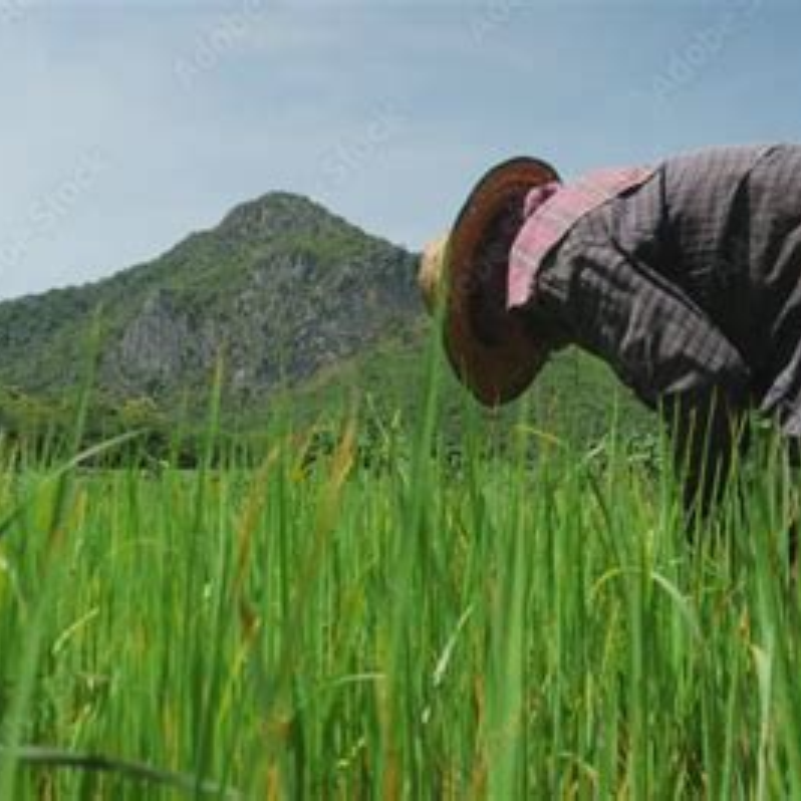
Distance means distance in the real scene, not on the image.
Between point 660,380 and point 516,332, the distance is 41 centimeters.
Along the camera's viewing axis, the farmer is 343 centimeters out.
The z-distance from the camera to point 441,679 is 220 centimeters.
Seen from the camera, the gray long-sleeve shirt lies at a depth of 338 centimeters.
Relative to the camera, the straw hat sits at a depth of 362 centimeters.
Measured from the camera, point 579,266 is 332 centimeters away.
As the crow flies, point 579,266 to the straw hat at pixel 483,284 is 33 centimeters.
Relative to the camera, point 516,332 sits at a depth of 360 centimeters.
